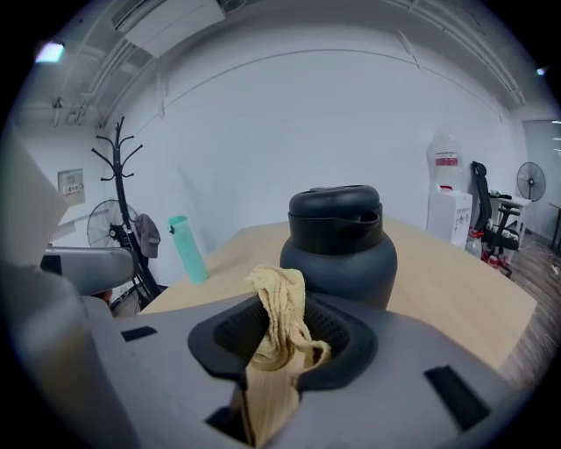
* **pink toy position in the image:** not found
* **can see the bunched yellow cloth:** yes
